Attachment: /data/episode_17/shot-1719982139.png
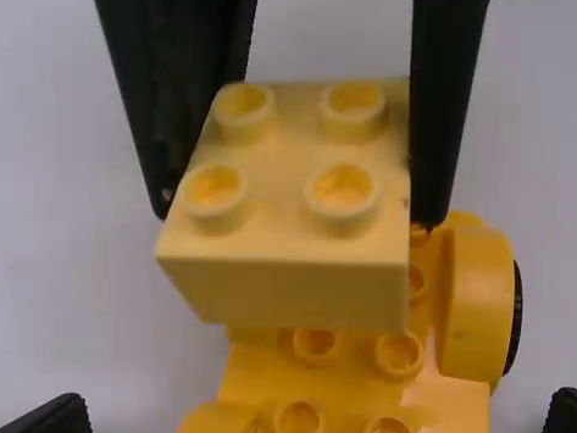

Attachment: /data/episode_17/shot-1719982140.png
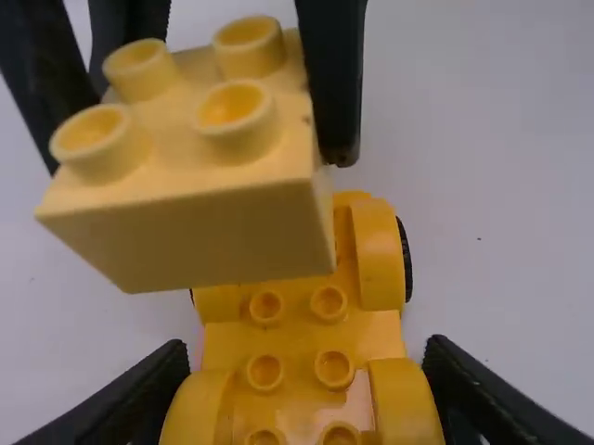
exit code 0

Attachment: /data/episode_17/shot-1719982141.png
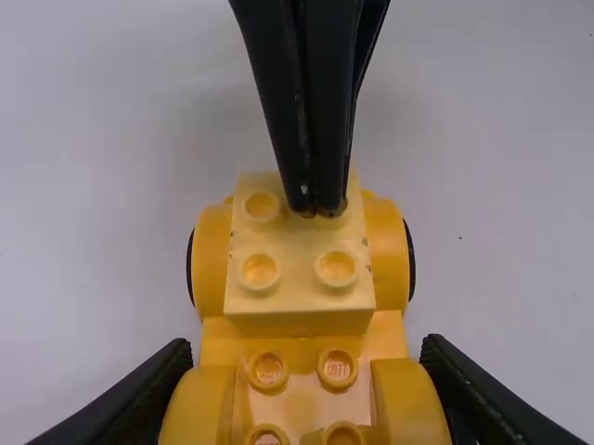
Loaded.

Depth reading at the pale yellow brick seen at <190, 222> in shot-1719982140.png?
0.042 metres

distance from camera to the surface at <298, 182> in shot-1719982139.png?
0.065 metres

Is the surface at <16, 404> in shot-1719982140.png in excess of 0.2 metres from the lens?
no

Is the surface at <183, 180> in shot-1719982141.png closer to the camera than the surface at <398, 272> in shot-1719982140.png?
no

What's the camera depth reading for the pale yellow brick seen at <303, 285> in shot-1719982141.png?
0.076 metres

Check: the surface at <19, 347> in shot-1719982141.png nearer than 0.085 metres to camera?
no

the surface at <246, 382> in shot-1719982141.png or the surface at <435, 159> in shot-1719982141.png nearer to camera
the surface at <246, 382> in shot-1719982141.png

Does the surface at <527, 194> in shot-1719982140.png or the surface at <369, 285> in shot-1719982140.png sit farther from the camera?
the surface at <527, 194> in shot-1719982140.png

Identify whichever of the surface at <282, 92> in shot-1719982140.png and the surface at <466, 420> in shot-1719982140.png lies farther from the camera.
the surface at <466, 420> in shot-1719982140.png

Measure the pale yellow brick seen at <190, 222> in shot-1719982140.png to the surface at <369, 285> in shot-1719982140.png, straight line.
0.051 metres

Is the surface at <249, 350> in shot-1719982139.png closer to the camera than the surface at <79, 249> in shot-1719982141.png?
yes

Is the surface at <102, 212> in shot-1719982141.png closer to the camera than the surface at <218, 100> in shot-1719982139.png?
no

